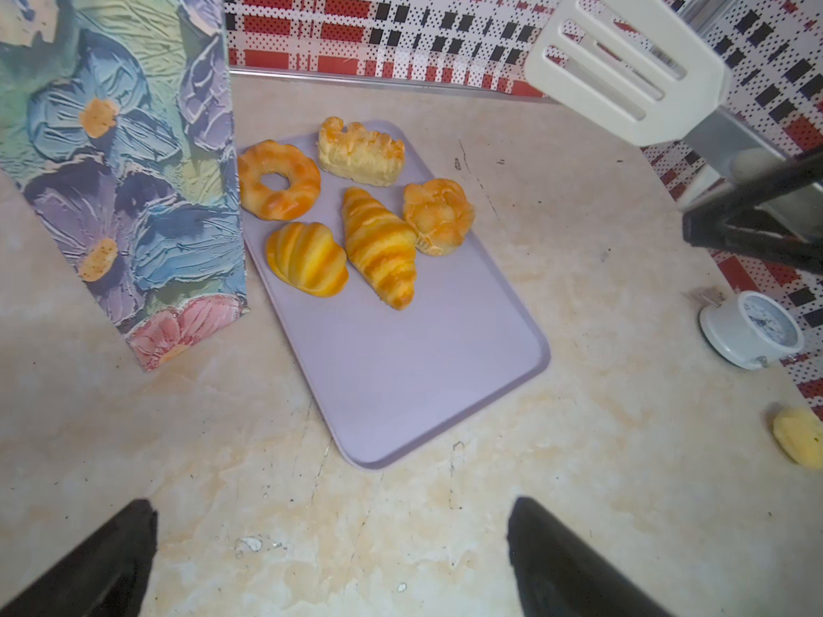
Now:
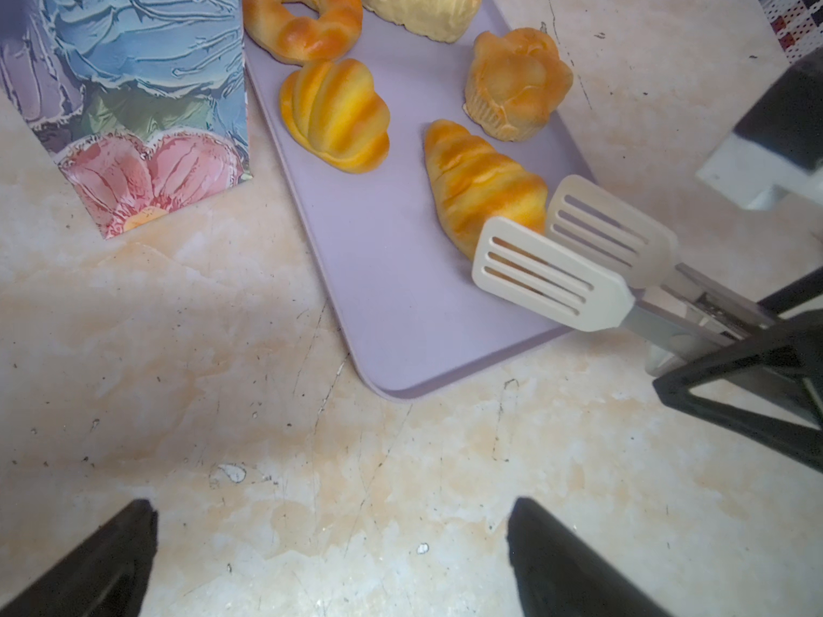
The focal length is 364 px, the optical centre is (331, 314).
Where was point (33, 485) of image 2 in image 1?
hidden
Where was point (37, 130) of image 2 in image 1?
[118, 325]
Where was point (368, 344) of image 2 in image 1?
[346, 428]
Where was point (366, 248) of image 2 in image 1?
[338, 353]
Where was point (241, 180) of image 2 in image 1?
[242, 314]
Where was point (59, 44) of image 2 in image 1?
[135, 278]
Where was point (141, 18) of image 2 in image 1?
[181, 250]
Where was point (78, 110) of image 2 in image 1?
[141, 307]
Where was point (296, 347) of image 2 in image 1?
[292, 437]
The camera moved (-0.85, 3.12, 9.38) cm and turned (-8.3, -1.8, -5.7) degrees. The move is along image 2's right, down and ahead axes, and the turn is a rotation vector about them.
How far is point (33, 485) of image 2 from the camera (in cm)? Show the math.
Same point in image 1: hidden, so can't triangulate
Depth by eye ≈ 19.8 cm
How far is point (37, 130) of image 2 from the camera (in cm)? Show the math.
Same point in image 1: (118, 325)
Lens distortion: small, but non-square pixels can throw off triangulation
Depth by eye ≈ 15.8 cm
